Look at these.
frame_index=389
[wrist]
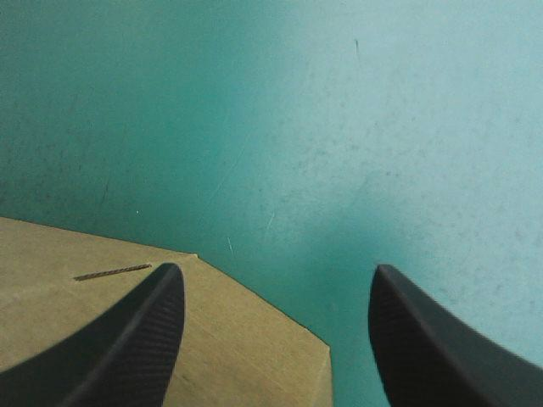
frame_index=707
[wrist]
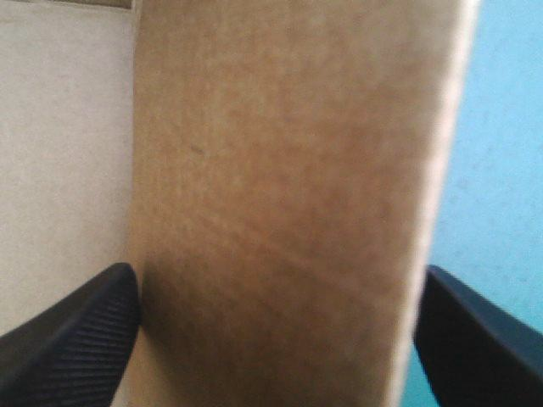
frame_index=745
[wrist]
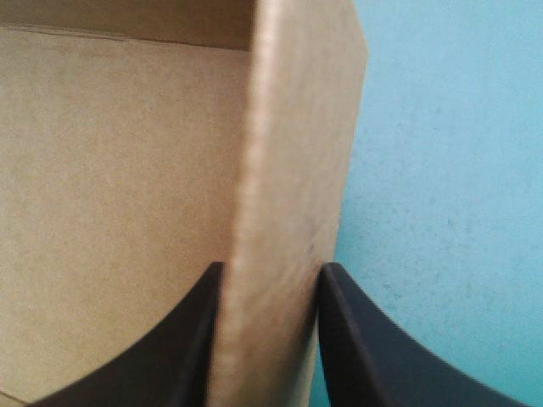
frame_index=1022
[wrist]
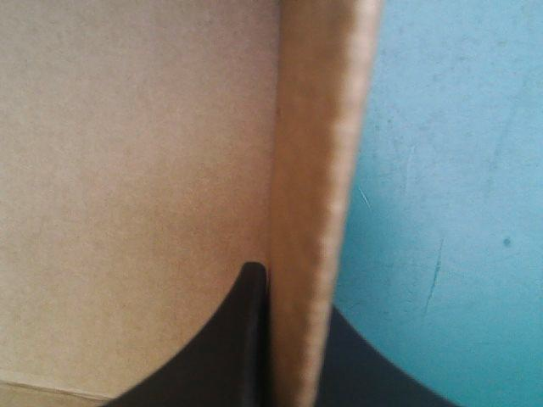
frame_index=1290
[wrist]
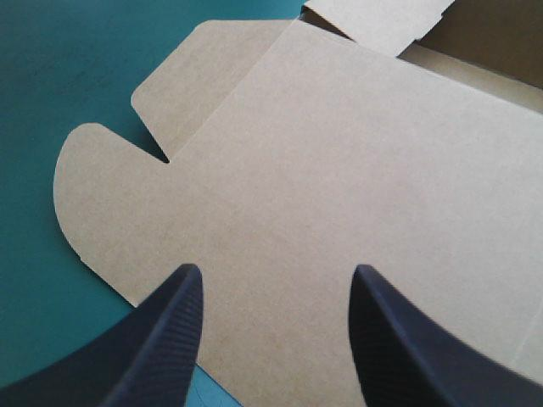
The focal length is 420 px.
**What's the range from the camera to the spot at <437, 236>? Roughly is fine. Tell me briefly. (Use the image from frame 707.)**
16 centimetres or so.

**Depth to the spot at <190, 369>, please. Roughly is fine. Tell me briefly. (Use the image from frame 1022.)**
Estimated at 7 centimetres.

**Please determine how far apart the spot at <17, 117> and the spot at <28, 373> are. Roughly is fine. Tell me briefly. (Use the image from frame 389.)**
Roughly 31 centimetres in a straight line.

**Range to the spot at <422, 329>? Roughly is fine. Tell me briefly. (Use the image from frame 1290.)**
About 8 centimetres from the camera.

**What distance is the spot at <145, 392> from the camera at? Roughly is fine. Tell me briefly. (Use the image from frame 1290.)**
Somewhere near 7 centimetres.

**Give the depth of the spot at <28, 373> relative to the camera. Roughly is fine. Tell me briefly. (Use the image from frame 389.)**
Approximately 7 centimetres.

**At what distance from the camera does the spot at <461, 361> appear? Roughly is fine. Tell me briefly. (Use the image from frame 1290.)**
The camera is 7 centimetres from the spot at <461, 361>.

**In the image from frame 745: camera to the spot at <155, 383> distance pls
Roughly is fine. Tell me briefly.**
Somewhere near 6 centimetres.

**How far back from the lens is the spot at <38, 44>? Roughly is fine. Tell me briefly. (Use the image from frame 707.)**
About 14 centimetres.

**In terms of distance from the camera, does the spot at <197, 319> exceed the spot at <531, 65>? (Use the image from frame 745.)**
No

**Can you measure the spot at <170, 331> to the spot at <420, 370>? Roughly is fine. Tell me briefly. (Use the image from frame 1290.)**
That's roughly 5 centimetres.

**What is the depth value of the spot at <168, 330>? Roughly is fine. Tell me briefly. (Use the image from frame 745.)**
That's 8 centimetres.

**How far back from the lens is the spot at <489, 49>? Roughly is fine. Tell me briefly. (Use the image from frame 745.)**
The spot at <489, 49> sits about 25 centimetres away.

